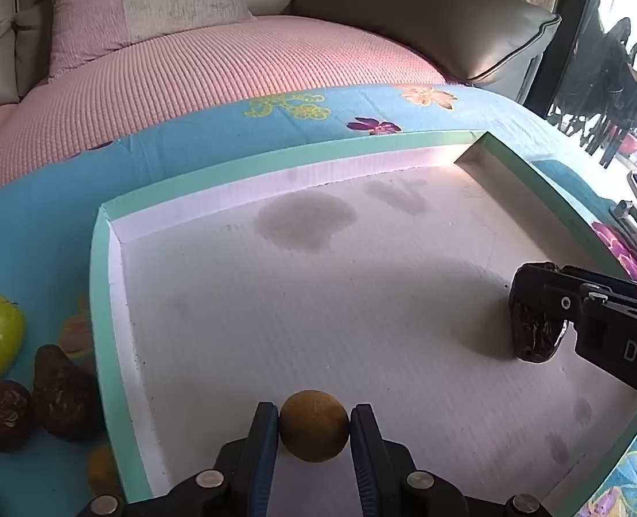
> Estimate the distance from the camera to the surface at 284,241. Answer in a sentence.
The surface at 284,241 lies at roughly 19.5 cm from the camera.
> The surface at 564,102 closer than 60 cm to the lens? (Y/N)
N
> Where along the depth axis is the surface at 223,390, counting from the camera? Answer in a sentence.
In camera coordinates, the surface at 223,390 has a depth of 13.6 cm.
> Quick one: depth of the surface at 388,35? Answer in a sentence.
The distance between the camera and the surface at 388,35 comes out to 57.1 cm.
